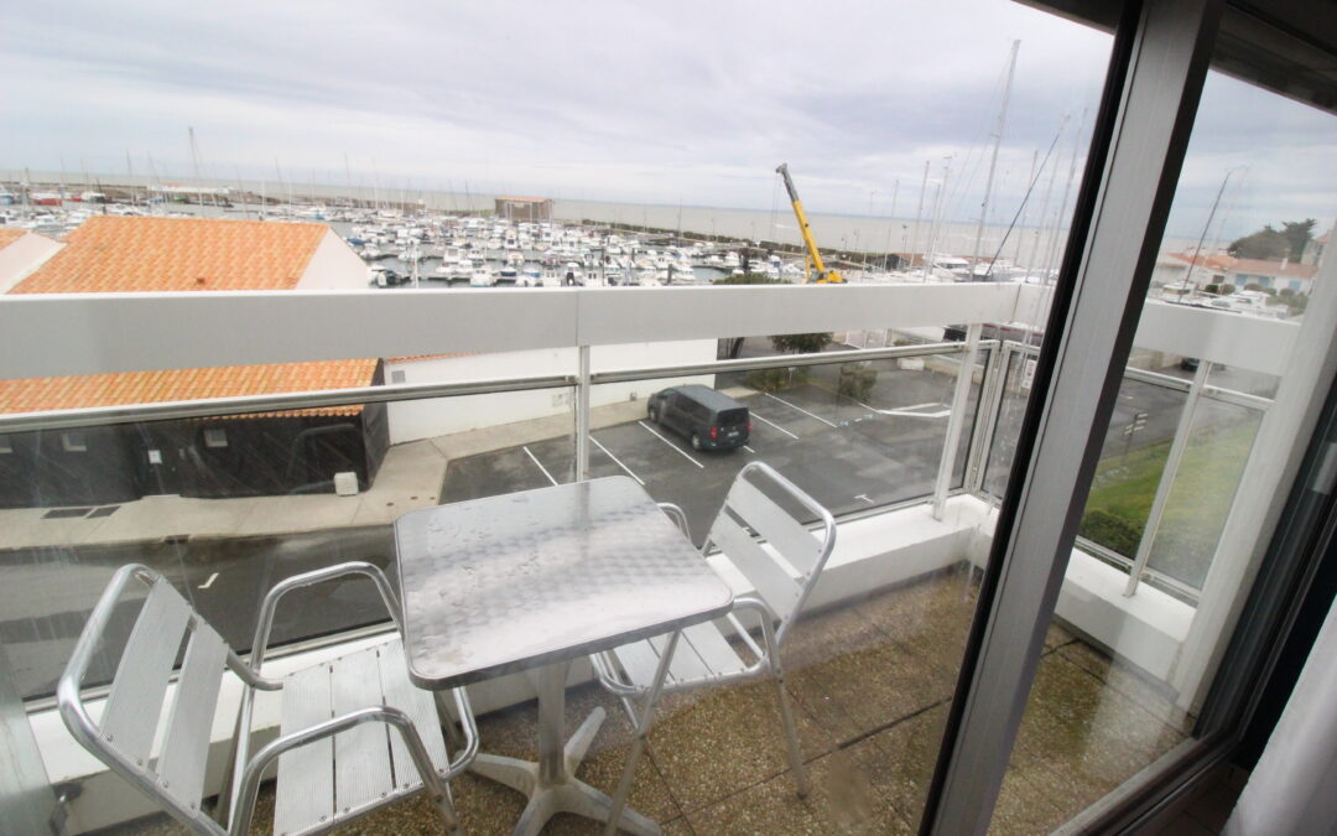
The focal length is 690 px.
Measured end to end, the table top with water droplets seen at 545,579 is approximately 1.7 ft.
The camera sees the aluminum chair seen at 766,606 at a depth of 4.5 ft.
